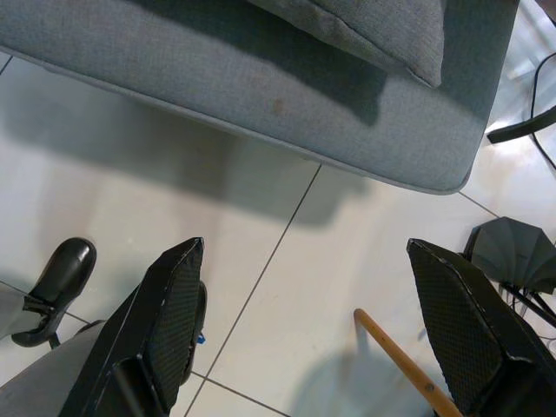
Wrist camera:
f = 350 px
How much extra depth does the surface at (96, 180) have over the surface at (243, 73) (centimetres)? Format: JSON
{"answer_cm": 30.6}
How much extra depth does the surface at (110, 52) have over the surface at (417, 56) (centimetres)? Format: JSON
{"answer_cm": 5.8}
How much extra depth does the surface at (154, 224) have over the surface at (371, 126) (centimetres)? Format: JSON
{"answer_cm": 29.3}
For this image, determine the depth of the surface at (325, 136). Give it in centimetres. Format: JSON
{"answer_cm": 32.4}
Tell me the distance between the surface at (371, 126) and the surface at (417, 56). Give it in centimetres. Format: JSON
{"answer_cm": 10.1}
